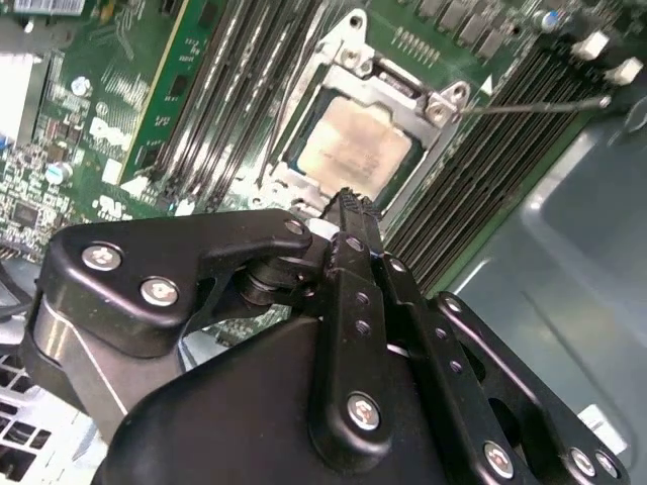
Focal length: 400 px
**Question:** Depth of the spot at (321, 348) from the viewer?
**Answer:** 76 mm

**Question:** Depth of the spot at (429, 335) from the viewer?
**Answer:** 91 mm

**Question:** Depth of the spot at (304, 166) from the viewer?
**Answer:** 189 mm

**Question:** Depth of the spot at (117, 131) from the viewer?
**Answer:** 187 mm

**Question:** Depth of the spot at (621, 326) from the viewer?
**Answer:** 137 mm

